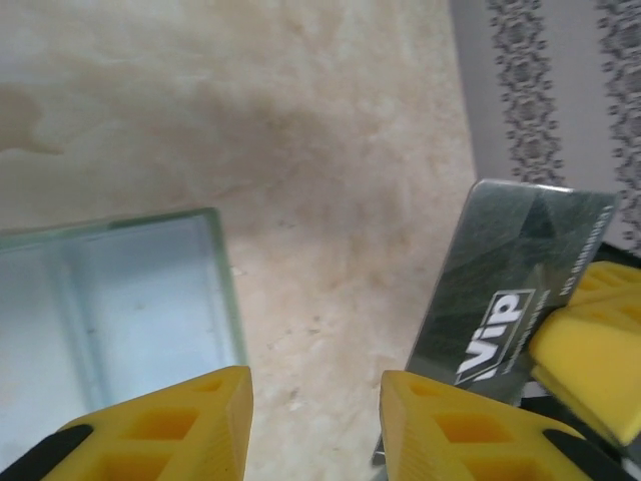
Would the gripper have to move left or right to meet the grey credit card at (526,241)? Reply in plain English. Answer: To grasp the grey credit card at (526,241), the jaws have to slide right.
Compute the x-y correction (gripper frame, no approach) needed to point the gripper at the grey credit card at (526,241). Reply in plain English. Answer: In the end effector's frame, pointing the fingers straight at the grey credit card at (526,241) calls for a shift of 49 mm right and 32 mm up.
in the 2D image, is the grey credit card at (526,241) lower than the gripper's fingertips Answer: No.
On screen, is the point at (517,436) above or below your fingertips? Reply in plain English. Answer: The point at (517,436) appears below the fingertips in the shot.
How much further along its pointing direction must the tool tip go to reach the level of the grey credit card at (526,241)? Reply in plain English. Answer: Depth-wise, along the approach, the grey credit card at (526,241) lies in front of the fingers by 15 mm.
